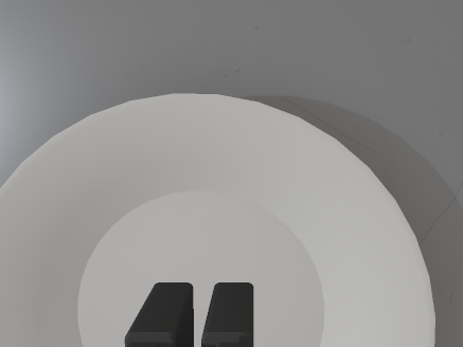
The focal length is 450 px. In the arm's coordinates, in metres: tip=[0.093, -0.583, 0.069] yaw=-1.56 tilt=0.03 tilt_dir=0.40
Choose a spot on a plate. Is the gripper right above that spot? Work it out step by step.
Plate: at (201, 229)
Going straight down, the gripper lands at: (234, 218)
Offset right in the image: about -0.014 m
Offset up in the image: about -0.005 m
Image right, in the arm's axes = (cos(yaw), sin(yaw)) = (cos(-1.56), sin(-1.56)) = (0.011, -1.000)
Image up, in the arm's axes = (-sin(yaw), cos(yaw)) = (1.000, 0.011)
Move = offset right * image right + offset up * image up = -0.014 * (0.011, -1.000) + (-0.005) * (1.000, 0.011) = (-0.005, 0.014) m
Goal = tip + move = (0.093, -0.583) + (-0.005, 0.014) = (0.088, -0.569) m
Length of the move = sqrt((-0.005)^2 + 0.014^2) = 0.015 m
Lined up (within 0.02 m)? 0.015 < 0.02, so yes
